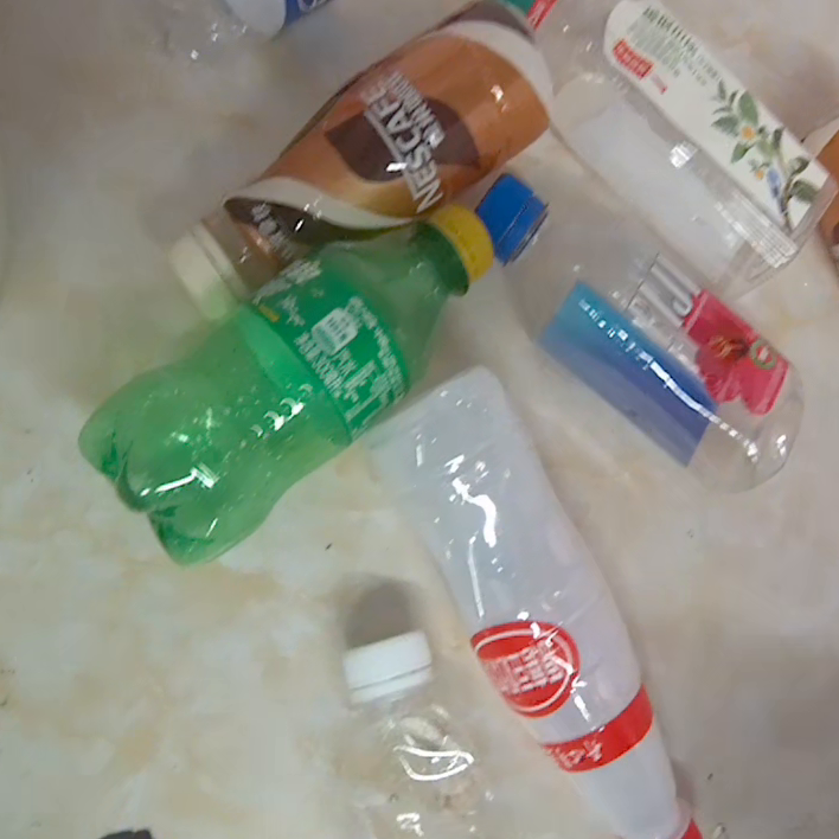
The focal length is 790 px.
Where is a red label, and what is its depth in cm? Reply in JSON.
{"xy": [526, 652], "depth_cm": 28.4}
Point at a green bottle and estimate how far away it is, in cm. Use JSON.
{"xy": [225, 424], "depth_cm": 25.8}
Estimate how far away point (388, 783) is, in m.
0.305
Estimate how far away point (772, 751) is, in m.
0.362
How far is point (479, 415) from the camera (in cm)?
28.4
